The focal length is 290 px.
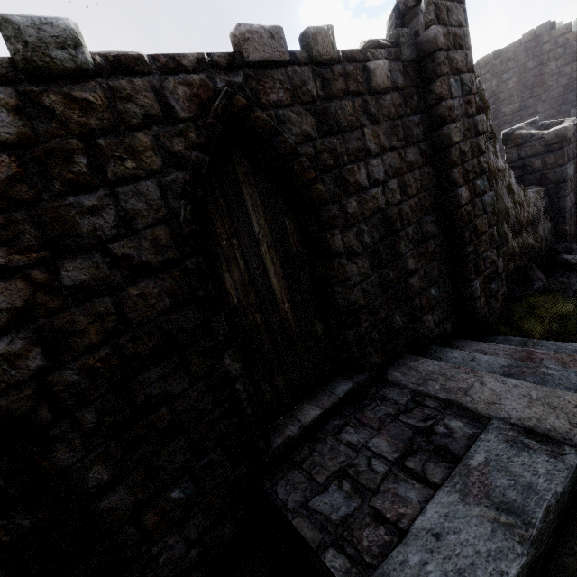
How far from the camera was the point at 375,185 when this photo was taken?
441 cm

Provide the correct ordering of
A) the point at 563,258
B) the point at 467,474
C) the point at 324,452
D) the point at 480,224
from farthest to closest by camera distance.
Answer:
1. the point at 563,258
2. the point at 480,224
3. the point at 324,452
4. the point at 467,474

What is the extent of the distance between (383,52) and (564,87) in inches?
652

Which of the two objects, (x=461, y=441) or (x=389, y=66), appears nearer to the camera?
(x=461, y=441)

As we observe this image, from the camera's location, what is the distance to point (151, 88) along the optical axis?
8.54ft

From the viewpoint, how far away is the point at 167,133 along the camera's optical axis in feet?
8.89

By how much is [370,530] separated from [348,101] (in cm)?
505

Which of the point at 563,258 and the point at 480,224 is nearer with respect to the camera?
the point at 480,224

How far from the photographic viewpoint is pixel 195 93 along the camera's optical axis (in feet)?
9.22

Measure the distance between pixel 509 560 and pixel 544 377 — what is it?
8.62 ft

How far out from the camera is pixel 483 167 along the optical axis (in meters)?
5.61

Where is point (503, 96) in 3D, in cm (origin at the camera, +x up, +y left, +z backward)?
(1048, -1177, -1579)

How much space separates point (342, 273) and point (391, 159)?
208 cm

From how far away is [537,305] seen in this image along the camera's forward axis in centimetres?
647

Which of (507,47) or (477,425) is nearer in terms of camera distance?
(477,425)

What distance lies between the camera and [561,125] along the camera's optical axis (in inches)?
313

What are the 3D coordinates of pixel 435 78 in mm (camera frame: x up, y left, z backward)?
(3423, -2407, -4711)

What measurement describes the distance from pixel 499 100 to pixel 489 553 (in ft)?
69.2

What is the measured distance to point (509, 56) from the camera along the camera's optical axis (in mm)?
14945

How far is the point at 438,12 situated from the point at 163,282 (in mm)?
5858

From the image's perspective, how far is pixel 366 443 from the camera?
12.1ft

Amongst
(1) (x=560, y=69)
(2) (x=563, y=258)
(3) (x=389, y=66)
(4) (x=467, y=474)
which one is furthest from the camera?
(1) (x=560, y=69)

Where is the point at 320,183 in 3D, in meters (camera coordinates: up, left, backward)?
(1.37, -0.42, -3.76)
